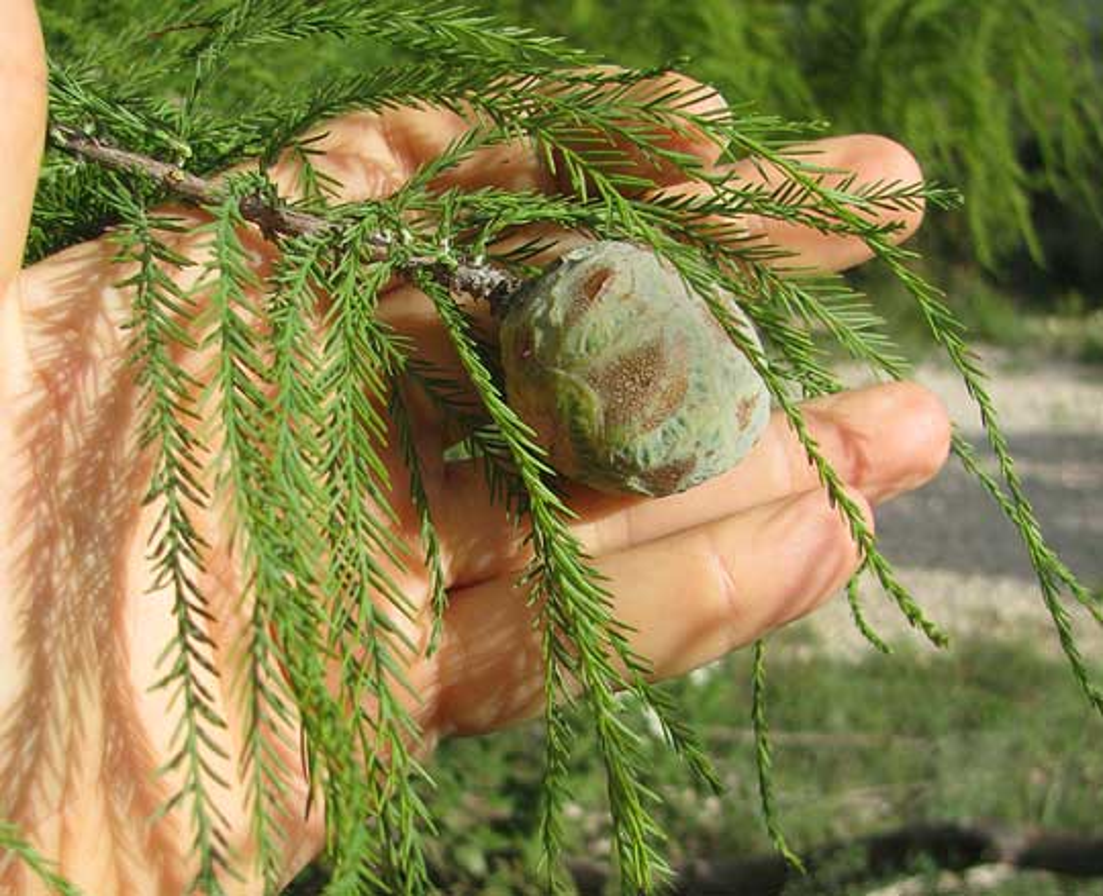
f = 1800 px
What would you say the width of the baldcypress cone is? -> approx. 3.1 cm
